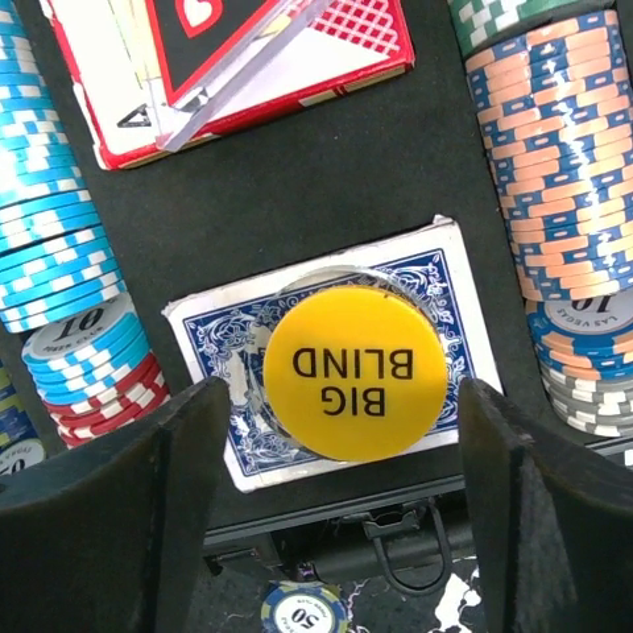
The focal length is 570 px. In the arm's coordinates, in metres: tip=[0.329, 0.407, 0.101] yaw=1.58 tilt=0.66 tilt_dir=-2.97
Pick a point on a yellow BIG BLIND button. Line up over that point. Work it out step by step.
Yellow BIG BLIND button: at (355, 359)
Going straight down, the gripper lands at: (343, 383)
Offset right in the image ≈ 0.004 m
Offset up in the image ≈ 0.007 m
Image right, in the arm's axes = (cos(yaw), sin(yaw)) = (cos(1.58), sin(1.58)) = (-0.009, 1.000)
Image up, in the arm's axes = (-sin(yaw), cos(yaw)) = (-1.000, -0.009)
Move = offset right × image right + offset up × image up = 0.004 × (-0.009, 1.000) + 0.007 × (-1.000, -0.009) = (-0.007, 0.004) m
New position = tip + move = (0.329, 0.407) + (-0.007, 0.004) = (0.322, 0.411) m
Distance to move = √((-0.007)² + 0.004²) = 0.008 m
Lined up before the move (within 0.02 m)? 0.008 < 0.02, so yes
